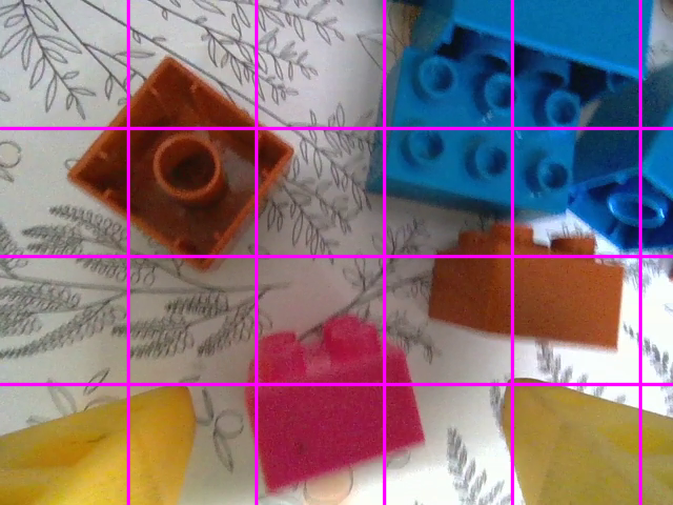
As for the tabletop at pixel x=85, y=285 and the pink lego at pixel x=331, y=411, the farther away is the tabletop.
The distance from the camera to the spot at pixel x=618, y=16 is 0.092 metres.
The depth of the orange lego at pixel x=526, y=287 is 0.087 metres.
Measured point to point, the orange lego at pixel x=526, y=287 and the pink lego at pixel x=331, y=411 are 0.048 metres apart.
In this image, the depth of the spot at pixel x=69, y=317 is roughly 0.098 metres.
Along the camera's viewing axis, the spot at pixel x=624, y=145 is 0.101 metres out.
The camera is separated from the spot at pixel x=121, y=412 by 0.077 metres.
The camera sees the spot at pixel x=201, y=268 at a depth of 0.081 metres.
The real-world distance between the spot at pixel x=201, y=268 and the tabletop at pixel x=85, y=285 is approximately 0.039 metres.
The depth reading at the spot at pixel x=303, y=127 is 0.110 metres.
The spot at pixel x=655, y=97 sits 0.101 metres from the camera.
